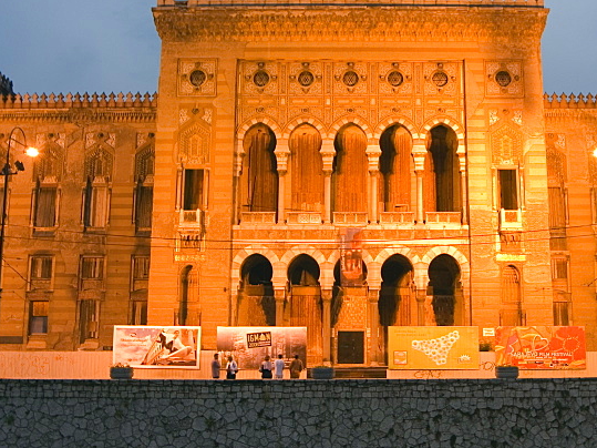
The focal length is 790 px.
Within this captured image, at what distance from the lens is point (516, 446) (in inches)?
743

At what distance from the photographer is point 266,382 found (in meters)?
19.4

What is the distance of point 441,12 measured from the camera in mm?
32956

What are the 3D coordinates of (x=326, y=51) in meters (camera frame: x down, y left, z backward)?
(-7.26, -1.18, -33.34)

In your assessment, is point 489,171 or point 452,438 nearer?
point 452,438

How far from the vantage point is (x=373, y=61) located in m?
33.2

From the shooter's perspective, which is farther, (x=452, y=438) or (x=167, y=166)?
(x=167, y=166)

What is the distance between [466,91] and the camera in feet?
107

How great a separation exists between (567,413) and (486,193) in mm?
14176

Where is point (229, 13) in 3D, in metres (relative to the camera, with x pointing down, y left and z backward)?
(-8.81, 2.85, -33.49)

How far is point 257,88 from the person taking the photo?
1318 inches

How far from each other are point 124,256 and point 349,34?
557 inches

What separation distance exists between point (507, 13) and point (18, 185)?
23.4 metres

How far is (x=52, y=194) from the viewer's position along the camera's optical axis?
1488 inches

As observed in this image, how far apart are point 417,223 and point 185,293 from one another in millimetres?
9825

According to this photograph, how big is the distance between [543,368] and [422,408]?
1020 cm

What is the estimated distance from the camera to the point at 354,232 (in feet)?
105

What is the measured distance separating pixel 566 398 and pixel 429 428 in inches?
136

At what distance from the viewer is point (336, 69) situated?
33.3m

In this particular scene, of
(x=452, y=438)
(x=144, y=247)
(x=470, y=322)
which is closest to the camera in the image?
(x=452, y=438)

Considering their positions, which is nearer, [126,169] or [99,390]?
[99,390]

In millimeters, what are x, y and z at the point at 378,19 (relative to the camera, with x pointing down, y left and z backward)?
(-8560, -3348, -32990)

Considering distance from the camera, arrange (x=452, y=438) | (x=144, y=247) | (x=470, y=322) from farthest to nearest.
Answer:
(x=144, y=247)
(x=470, y=322)
(x=452, y=438)
